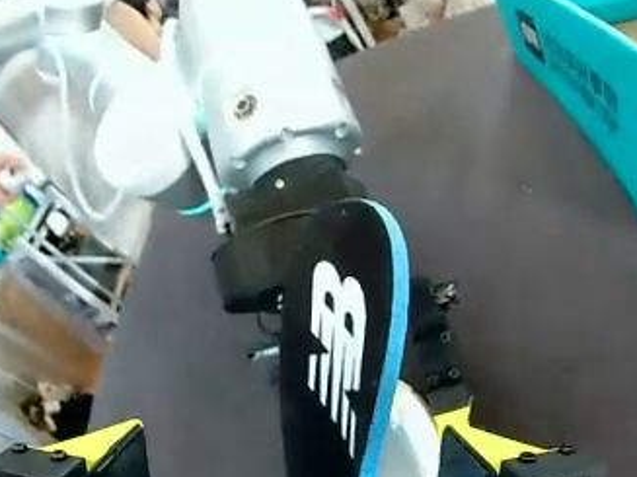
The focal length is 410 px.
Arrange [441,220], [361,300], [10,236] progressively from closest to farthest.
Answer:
[361,300]
[441,220]
[10,236]

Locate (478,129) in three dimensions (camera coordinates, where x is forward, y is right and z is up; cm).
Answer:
(42.7, 17.9, 12.5)

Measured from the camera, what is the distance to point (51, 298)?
177.6cm

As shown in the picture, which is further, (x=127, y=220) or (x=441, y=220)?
(x=127, y=220)

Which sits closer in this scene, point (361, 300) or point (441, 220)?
point (361, 300)

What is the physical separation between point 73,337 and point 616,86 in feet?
7.48

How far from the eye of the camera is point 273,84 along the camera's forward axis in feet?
0.75

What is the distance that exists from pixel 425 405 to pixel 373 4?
282.4 cm

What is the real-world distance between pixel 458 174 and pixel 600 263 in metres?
0.18

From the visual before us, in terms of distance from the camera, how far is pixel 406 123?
50.0 cm

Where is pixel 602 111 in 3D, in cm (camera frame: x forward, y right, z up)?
(27.8, 24.2, 11.4)

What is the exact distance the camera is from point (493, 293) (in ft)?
0.97

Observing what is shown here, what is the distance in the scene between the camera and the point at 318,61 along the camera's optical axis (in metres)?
0.25

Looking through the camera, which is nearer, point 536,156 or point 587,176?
point 587,176

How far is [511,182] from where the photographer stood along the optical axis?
1.169 ft

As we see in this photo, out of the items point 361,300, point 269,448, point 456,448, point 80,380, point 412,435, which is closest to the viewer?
point 456,448

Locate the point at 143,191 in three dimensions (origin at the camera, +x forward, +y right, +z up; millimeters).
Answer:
(309, -140, 40)

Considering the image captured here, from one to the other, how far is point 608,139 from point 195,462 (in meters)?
0.47

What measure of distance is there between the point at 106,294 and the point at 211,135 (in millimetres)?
2041

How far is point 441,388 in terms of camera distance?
7.80 inches

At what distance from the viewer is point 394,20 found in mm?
2344

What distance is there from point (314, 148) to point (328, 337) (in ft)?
0.45

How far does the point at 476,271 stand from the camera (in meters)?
0.32
